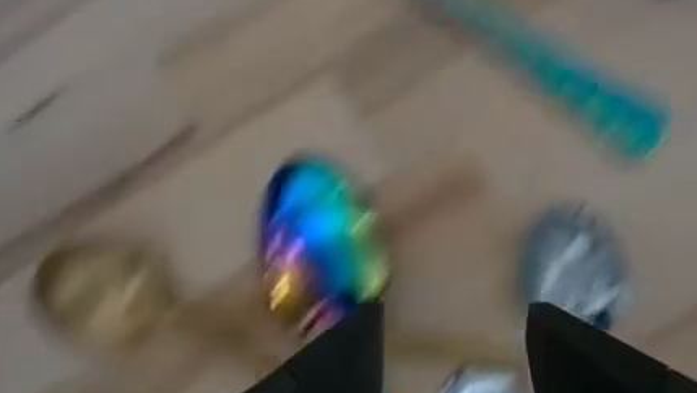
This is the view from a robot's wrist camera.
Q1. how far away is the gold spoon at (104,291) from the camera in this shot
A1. Around 18.5 cm.

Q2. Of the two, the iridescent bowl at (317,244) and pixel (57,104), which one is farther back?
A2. Pixel (57,104) is the farther one.

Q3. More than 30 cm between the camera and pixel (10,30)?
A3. no

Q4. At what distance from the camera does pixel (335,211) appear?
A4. That's 17.6 cm.

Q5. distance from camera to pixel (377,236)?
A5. Approximately 18.4 cm.

